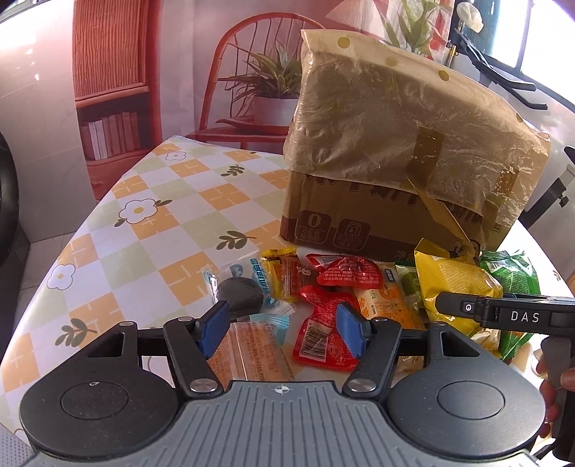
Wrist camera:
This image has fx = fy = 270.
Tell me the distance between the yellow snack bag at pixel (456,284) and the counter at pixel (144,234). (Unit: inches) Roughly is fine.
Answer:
13in.
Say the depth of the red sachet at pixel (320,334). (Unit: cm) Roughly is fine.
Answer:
23cm.
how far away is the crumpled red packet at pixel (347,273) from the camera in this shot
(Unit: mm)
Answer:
252mm.
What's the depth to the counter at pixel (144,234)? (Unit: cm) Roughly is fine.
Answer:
29cm.
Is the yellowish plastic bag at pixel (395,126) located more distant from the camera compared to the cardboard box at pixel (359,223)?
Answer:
No.
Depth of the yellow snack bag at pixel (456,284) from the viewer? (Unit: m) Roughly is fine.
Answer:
0.19m.
